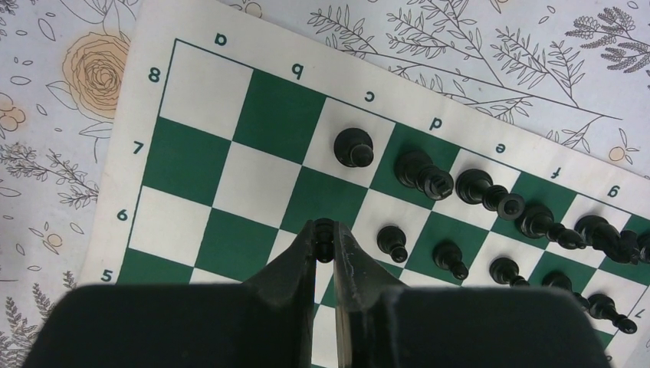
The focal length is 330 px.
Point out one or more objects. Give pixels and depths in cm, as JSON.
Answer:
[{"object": "small black pawn", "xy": [325, 228], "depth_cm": 13.3}]

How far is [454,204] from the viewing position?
0.180 meters

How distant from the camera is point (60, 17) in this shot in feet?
0.487

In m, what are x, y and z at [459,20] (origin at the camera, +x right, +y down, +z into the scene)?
(0.063, -0.080, 0.157)

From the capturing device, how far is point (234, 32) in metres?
0.152

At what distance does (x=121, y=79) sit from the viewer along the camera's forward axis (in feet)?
0.512

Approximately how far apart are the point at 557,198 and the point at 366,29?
138 mm

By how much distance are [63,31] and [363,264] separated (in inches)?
6.70

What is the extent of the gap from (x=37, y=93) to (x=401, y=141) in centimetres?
17.7

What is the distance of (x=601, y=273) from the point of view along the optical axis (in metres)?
0.196

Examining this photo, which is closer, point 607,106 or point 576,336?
point 576,336

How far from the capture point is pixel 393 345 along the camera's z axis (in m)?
0.030

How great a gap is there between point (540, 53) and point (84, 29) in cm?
21.7

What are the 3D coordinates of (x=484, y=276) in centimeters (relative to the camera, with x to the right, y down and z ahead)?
(9.1, 5.2, 19.2)

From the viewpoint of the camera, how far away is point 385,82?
0.161 m

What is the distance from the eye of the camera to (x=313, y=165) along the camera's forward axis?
17.0cm

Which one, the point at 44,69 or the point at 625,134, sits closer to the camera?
the point at 44,69

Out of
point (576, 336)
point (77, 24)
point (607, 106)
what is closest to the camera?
point (576, 336)
